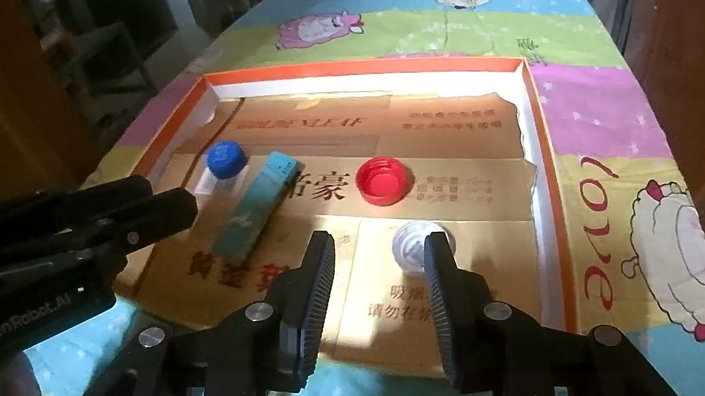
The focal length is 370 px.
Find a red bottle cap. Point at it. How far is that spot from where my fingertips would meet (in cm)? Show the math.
Where the fingertips would meet: at (384, 247), depth ≈ 12.9 cm
Red bottle cap: at (383, 181), depth ≈ 22.6 cm
Forward = object depth - fingertip depth = 22.6 - 12.9 = 9.7 cm
Right of the fingertips ≈ 0.0 cm
Down from the fingertips ≈ -1.5 cm
Straight-line distance = √(forward² + right² + down²) = √(9.7² + 0.0² + (-1.5)²) = 9.8 cm
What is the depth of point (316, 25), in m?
0.456
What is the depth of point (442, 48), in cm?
36.1
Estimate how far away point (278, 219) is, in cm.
22.3
